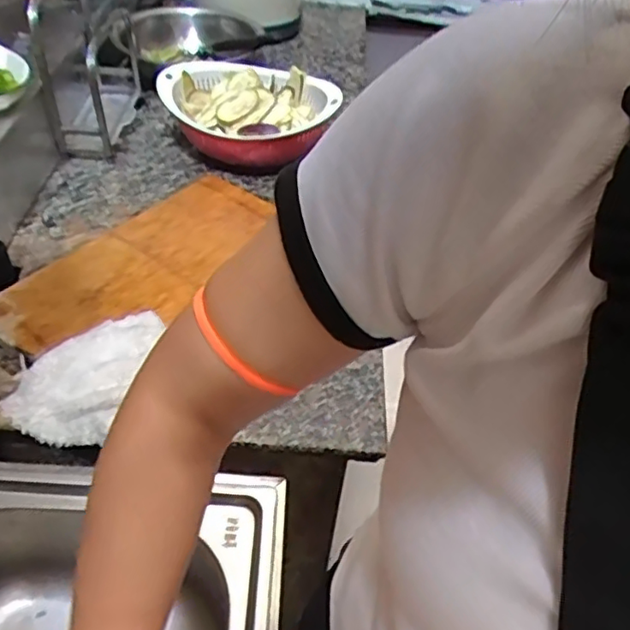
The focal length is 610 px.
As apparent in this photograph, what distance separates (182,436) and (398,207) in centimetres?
17.9

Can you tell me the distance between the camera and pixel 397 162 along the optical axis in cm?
21.4

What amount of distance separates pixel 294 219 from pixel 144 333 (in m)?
0.46

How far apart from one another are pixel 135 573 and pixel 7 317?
46.4 cm

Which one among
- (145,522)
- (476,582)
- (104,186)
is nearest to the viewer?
(476,582)

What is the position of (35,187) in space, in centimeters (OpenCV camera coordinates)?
(-41.6, -18.9, 91.5)

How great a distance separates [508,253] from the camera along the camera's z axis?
0.20 meters

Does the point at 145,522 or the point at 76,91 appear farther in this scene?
the point at 76,91

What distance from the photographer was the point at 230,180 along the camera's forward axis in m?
0.95

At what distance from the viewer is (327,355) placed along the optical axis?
0.981 feet

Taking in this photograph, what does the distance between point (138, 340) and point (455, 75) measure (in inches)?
21.03

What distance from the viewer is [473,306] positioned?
0.690 feet

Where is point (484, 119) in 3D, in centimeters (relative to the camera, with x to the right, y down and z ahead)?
(5.5, -6.4, 20.0)

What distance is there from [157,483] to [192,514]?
3.0 centimetres

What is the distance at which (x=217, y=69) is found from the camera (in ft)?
3.36

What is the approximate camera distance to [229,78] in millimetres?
1022

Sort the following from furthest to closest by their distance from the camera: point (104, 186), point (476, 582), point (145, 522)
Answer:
point (104, 186), point (145, 522), point (476, 582)

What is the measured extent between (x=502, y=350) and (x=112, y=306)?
1.949 ft

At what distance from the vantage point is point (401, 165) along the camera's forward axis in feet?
0.70

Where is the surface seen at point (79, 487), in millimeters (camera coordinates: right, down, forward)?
(-225, 165, 586)

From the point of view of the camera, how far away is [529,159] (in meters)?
0.19

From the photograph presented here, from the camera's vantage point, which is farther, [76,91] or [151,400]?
[76,91]

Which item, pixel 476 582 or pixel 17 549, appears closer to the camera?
pixel 476 582
